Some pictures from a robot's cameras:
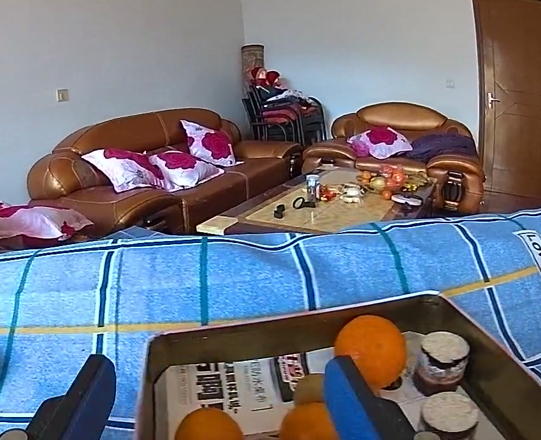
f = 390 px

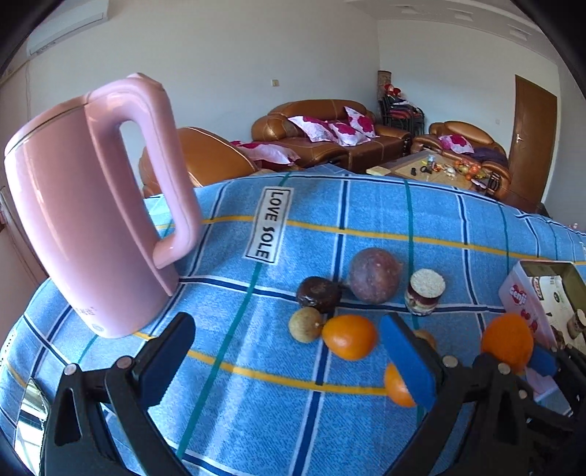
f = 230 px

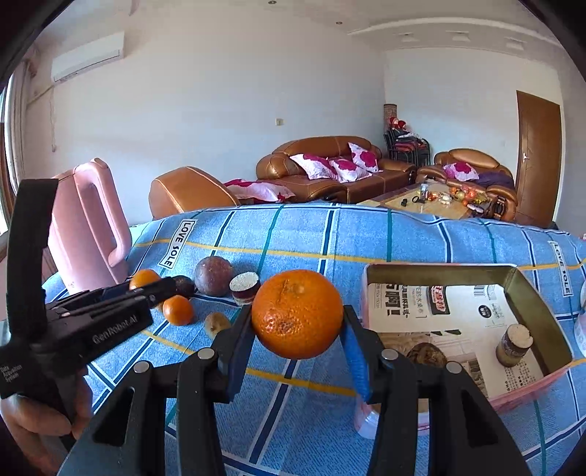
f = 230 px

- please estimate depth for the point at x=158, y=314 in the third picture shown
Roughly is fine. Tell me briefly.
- 0.2 m, roughly.
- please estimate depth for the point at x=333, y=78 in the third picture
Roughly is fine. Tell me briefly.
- Somewhere near 2.6 m.
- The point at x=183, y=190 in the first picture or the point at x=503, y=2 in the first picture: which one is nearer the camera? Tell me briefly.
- The point at x=183, y=190 in the first picture is nearer the lens.
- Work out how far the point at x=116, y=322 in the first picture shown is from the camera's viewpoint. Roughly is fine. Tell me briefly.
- It's roughly 0.3 m from the lens.
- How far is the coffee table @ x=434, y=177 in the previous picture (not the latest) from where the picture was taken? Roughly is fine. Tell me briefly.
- Roughly 1.2 m from the viewpoint.
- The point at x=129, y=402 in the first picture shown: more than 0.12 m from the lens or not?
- yes
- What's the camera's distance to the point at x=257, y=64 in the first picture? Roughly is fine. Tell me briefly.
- About 4.3 m.
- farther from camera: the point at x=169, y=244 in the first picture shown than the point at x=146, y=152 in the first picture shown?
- no
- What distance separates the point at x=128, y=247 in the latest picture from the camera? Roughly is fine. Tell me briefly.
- Roughly 0.3 m.
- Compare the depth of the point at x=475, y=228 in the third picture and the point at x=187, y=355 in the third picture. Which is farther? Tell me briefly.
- I think the point at x=475, y=228 in the third picture.
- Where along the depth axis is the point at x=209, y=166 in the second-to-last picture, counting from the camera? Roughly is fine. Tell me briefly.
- The camera is 0.8 m from the point at x=209, y=166 in the second-to-last picture.
